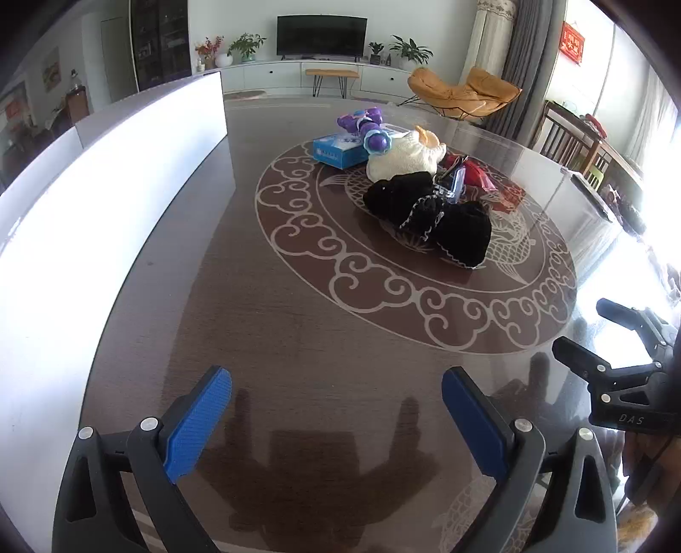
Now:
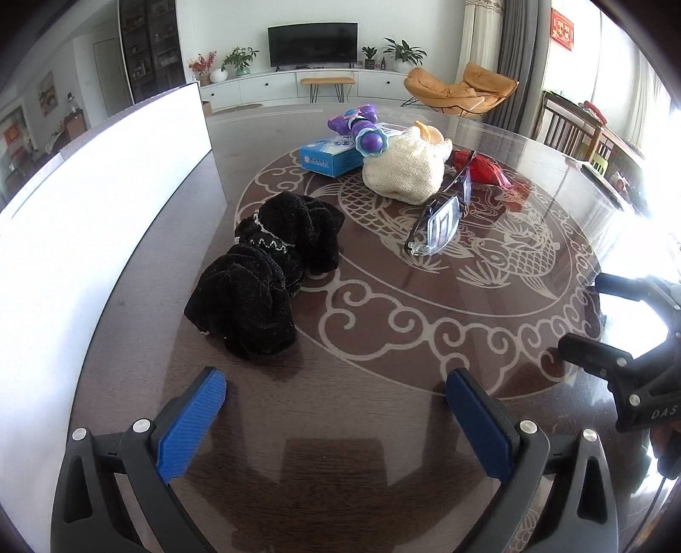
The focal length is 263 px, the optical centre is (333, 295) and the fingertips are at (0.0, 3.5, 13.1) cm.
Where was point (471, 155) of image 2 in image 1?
[462, 158]
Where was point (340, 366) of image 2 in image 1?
[346, 316]
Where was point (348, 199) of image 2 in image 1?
[353, 189]
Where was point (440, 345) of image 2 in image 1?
[425, 307]
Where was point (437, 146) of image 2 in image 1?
[432, 150]
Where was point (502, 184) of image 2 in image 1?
[486, 186]
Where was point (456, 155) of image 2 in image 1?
[448, 158]
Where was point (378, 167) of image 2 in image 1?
[381, 164]
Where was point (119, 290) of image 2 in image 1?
[143, 257]
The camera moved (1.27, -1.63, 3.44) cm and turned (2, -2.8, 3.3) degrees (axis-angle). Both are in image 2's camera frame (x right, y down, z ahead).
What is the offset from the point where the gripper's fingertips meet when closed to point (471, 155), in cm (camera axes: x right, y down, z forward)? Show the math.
Same point in image 1: (462, 158)
Lens distortion: too large to triangulate
Depth by eye ≈ 19.9 cm
Right of the camera ≈ 13.1 cm
Down from the camera ≈ -13.4 cm
Offset = (right, down, depth) − fingertips = (13.1, -13.4, 19.9) − (0.0, 3.5, 13.1) = (13.1, -16.9, 6.8) cm
Between the fingers? no
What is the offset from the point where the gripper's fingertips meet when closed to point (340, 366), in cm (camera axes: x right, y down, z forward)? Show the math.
Same point in image 1: (346, 316)
Lens distortion: small
Without the rotation = (346, 316) rotated by (-2, 2.8, -3.3) degrees = (360, 324)
Parallax in y = 324 − 366 = -42 px
Pixels from centre = 324 − 295 = 29 px
Depth = (focal length × move down − pixels from centre × move ahead) / parallax = (263 × (-1.63) − 29 × 3.44) / (-42) = (-428.69 − 99.76) / (-42) = -528.45 / (-42) = 12.6 cm
Right of the camera = (x − centre x) × depth / focal length = (340 − 333) × 12.6 / 263 = 0.3 cm
Down from the camera = (y − centre y) × depth / focal length = (366 − 295) × 12.6 / 263 = 3.4 cm
Offset = (right, down, depth) − fingertips = (0.3, 3.4, 12.6) − (0.0, 3.5, 13.1) = (0.3, -0.1, -0.5) cm
Between the fingers? yes
